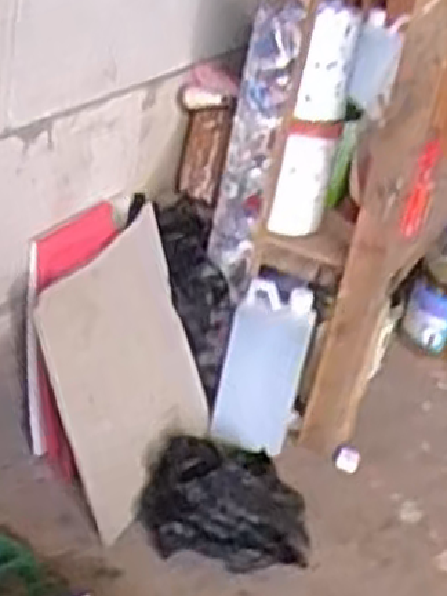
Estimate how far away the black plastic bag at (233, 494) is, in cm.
123.2
